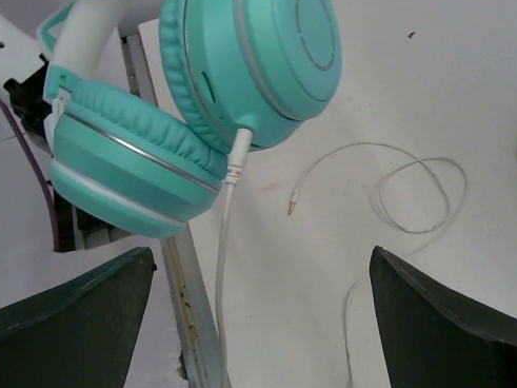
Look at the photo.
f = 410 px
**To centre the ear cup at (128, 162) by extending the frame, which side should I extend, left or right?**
left

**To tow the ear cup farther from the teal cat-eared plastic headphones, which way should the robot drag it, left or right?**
left

